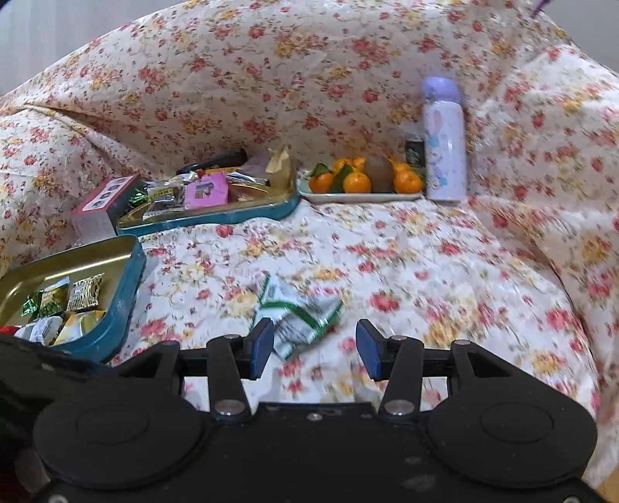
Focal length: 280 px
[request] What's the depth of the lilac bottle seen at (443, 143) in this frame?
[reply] About 14.5in.
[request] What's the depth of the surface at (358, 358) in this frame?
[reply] About 7.8in.
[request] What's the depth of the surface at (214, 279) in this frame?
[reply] About 11.5in.
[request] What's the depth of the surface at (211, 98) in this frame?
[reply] About 16.7in.
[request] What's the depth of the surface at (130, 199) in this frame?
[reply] About 15.9in.
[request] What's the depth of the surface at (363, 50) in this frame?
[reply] About 14.6in.
